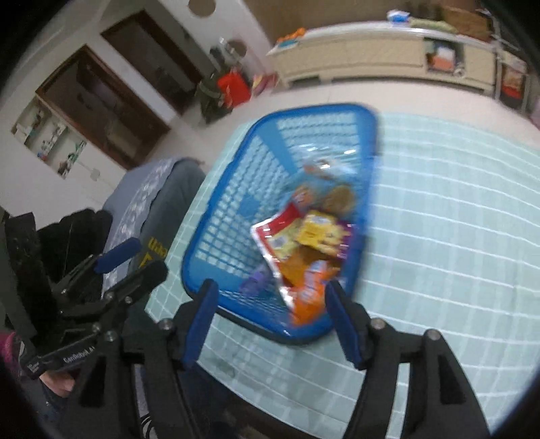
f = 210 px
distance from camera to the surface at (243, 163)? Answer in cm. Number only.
26.6
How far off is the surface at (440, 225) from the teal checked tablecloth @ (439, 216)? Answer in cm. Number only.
1.3
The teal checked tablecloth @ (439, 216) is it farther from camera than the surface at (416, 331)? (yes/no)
Yes.
